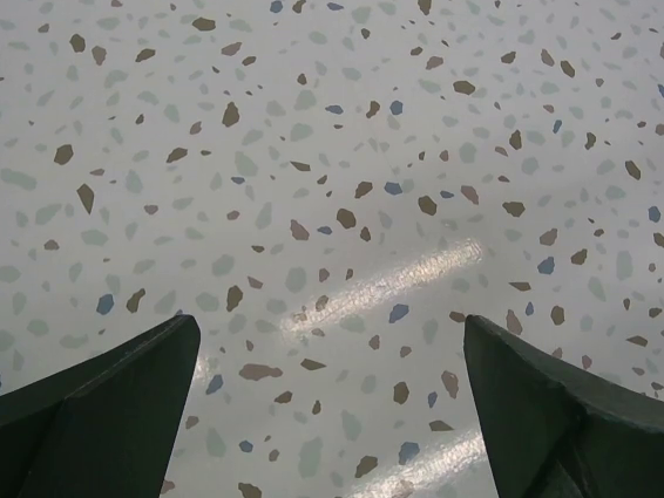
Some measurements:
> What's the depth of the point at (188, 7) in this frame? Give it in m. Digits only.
0.44
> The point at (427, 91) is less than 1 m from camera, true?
Yes.
